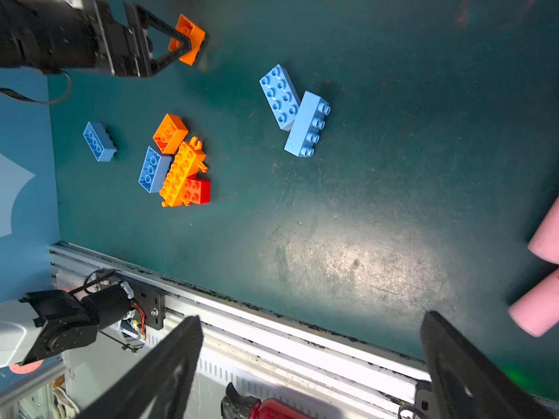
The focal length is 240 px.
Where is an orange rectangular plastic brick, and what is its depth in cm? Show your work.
Location: (172, 131)
Edges: (159, 149), (180, 118)
Size in the image = √((180 − 159)² + (149 − 118)²) = 37 px
True size ≈ 5.7 cm
Depth = focal length × true size ÷ size in the image = 240 × 5.7 ÷ 37 = 37.0 cm
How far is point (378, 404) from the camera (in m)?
0.28
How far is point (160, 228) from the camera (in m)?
0.41
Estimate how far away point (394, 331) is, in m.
0.27
